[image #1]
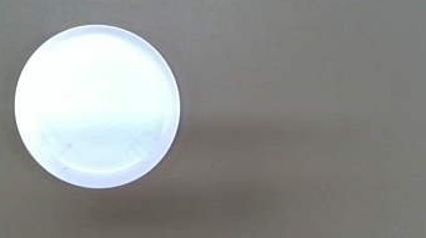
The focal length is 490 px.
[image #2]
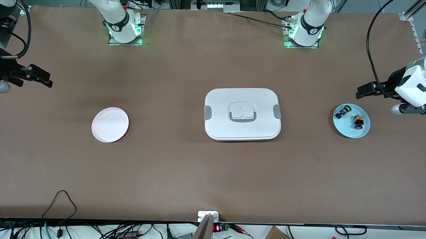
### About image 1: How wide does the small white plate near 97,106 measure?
roughly 186mm

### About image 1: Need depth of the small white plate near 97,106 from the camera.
Estimated at 552mm.

